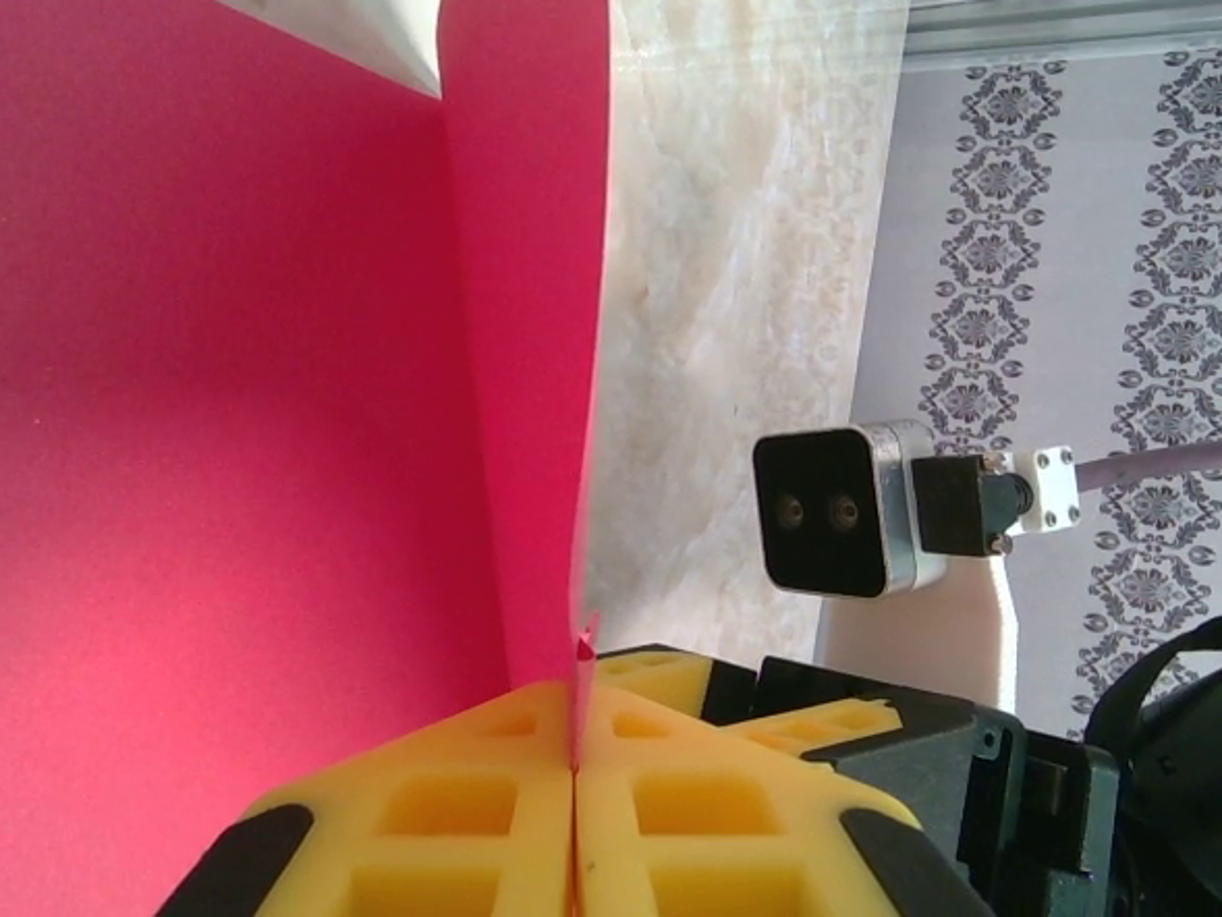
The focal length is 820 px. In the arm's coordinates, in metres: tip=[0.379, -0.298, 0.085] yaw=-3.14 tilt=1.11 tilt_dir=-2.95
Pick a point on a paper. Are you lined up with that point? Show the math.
Paper: at (254, 418)
Spot straight below the gripper: (187, 596)
Offset right in the picture: about 0.016 m
Offset up in the picture: about 0.024 m
Picture right, in the arm's axes = (cos(yaw), sin(yaw)) = (cos(-3.14), sin(-3.14)) = (-1.000, -0.002)
Picture up, in the arm's axes = (-sin(yaw), cos(yaw)) = (0.002, -1.000)
Move = offset right * picture right + offset up * picture up = 0.016 * (-1.000, -0.002) + 0.024 * (0.002, -1.000) = (-0.016, -0.024) m
New position = tip + move = (0.379, -0.298) + (-0.016, -0.024) = (0.363, -0.322) m
Distance to move = sqrt((-0.016)^2 + (-0.024)^2) = 0.029 m
Lined up (within 0.02 m)? 0.029 >= 0.02, so no
